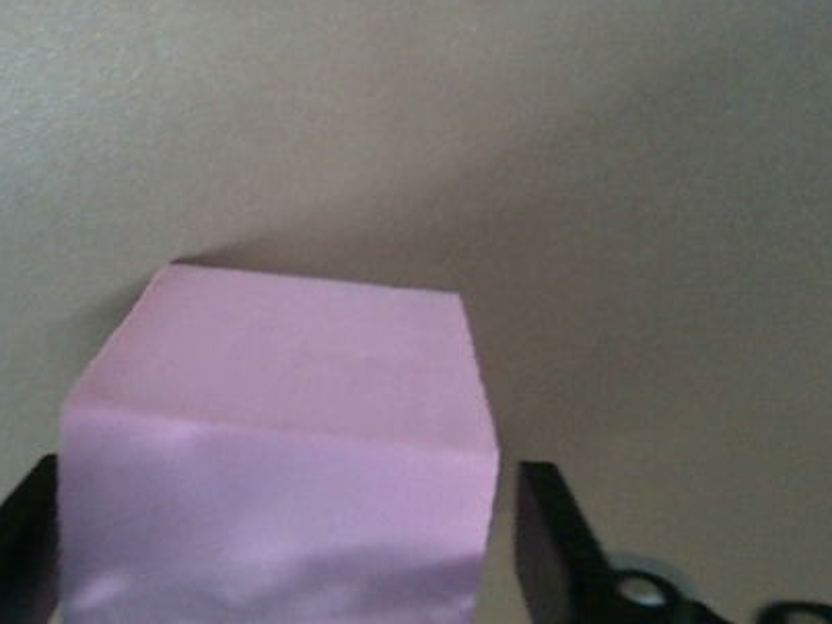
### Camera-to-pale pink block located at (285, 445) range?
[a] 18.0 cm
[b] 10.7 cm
b

